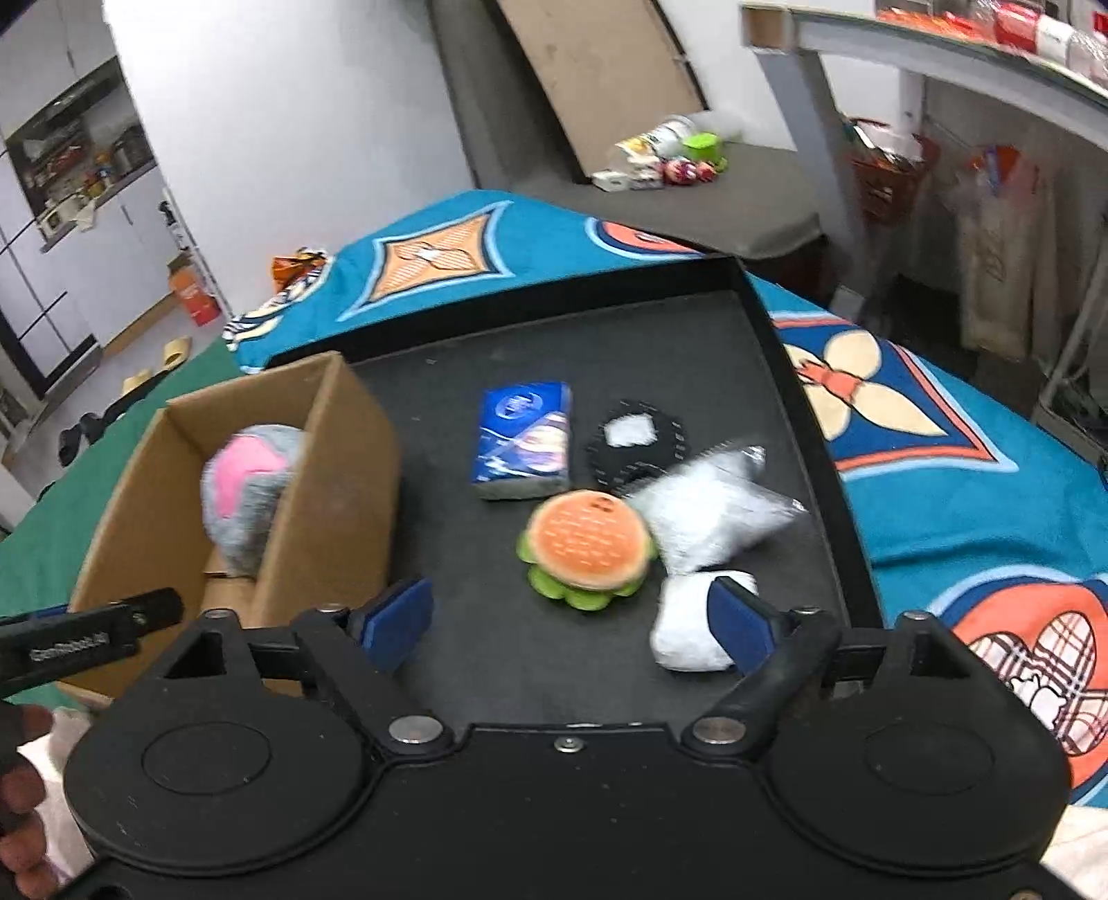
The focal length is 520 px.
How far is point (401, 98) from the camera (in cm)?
121.1
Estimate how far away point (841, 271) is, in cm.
55.0
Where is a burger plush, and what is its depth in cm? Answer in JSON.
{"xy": [589, 541], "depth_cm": 22.2}
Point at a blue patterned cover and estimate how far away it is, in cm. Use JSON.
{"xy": [935, 430], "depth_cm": 25.1}
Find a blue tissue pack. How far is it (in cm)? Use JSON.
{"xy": [523, 440], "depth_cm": 27.7}
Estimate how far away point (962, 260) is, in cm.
45.5
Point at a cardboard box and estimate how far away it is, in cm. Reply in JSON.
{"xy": [333, 499], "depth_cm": 20.9}
